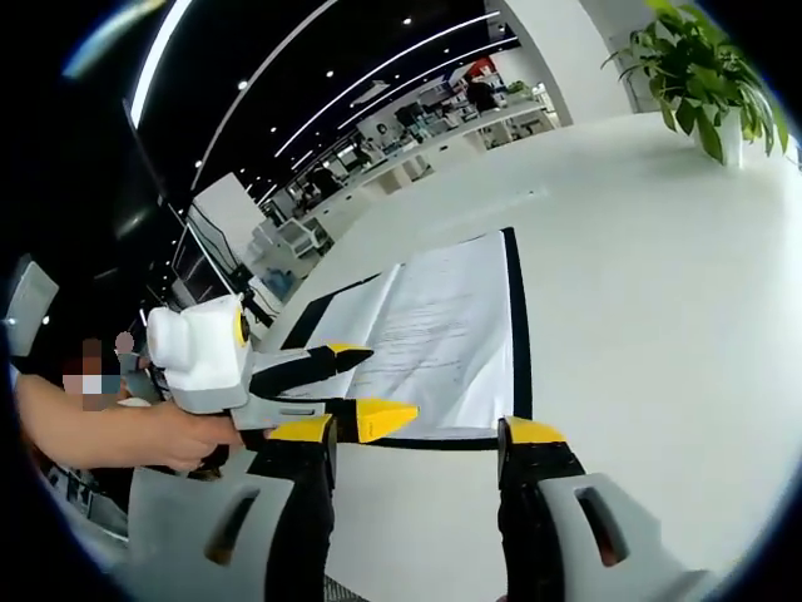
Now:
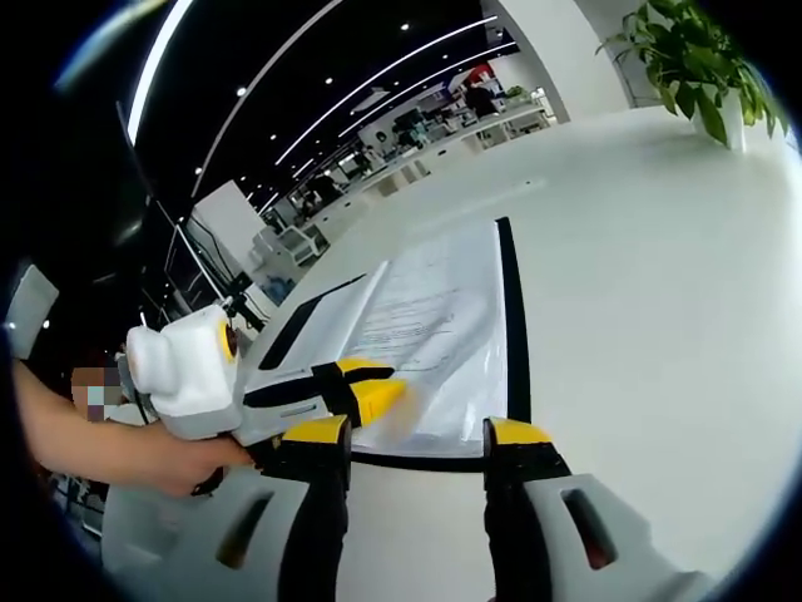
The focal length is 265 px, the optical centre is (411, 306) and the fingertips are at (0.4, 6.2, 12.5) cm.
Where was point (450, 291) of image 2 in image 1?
[462, 296]
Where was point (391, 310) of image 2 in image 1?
[407, 310]
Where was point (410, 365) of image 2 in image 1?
[428, 362]
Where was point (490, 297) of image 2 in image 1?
[498, 302]
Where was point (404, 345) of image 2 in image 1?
[420, 343]
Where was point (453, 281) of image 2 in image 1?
[464, 287]
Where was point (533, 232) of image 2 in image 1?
[537, 240]
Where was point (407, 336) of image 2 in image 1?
[424, 335]
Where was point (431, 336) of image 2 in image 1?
[446, 336]
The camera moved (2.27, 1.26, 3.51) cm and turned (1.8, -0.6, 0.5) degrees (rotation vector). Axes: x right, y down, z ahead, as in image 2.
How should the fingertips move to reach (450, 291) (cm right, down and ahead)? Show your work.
In image 1: (462, 296)
Lens distortion: small
Without the rotation = (462, 296) rotated by (-1.8, 0.6, -0.5) degrees = (465, 304)
Disparity in x = 465 - 450 = 15 px
Pixels from centre = 465 - 411 = 54 px
Depth = (focal length × move right - pixels from centre × move ahead) / disparity = (265 × 2.27 - 54 × 3.51) / 15 = (601.55 - 189.54) / 15 = 412.01 / 15 = 27.5 cm
Right of the camera = (x - centre x) × depth / focal length = (450 - 411) × 27.5 / 265 = 4.0 cm
Down from the camera = (y - centre y) × depth / focal length = (291 - 306) × 27.5 / 265 = -1.6 cm
From the fingertips = (right, down, depth) - fingertips = (4.0, -1.6, 27.5) - (0.4, 6.2, 12.5) = (3.6, -7.8, 15.0) cm
Between the fingers? no
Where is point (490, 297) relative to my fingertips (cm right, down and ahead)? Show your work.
In image 1: (498, 302)
Lens distortion: too large to triangulate
Estimated depth ≈ 22.8 cm
Right of the camera ≈ 7.0 cm
Down from the camera ≈ -0.7 cm
From the fingertips = (right, down, depth) - fingertips = (7.0, -0.7, 22.8) - (0.4, 6.2, 12.5) = (6.6, -6.9, 10.3) cm
Between the fingers? no
